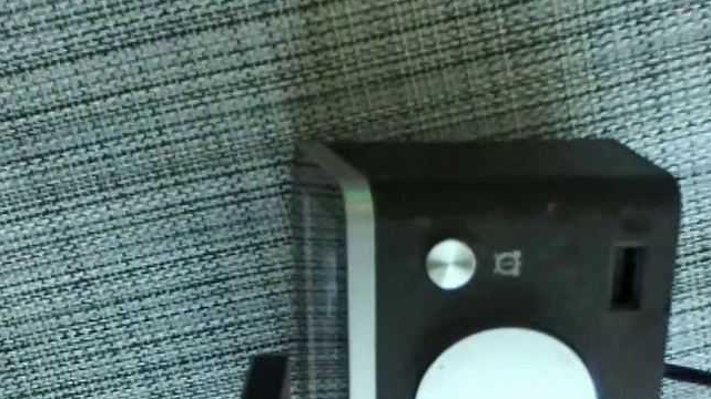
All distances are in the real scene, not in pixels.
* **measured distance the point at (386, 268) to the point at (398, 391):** 0.028 m
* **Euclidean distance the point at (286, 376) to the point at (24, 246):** 0.124 m
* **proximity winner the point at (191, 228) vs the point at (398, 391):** the point at (398, 391)
